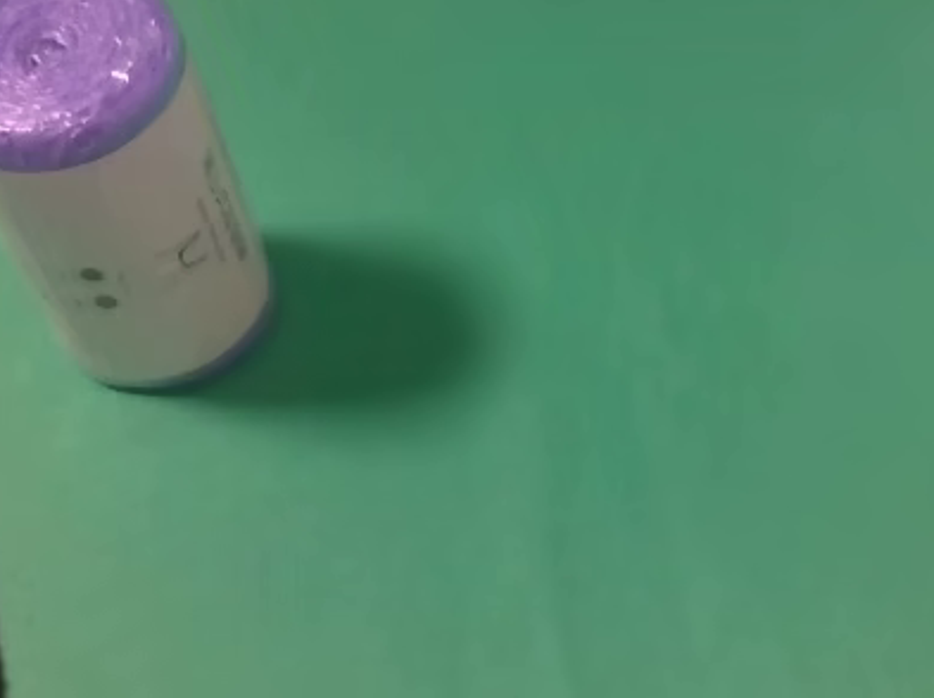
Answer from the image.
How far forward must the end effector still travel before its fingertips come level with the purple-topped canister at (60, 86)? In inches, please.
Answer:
9.4 in
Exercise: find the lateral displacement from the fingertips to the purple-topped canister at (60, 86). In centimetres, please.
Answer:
Left: 10.9 cm
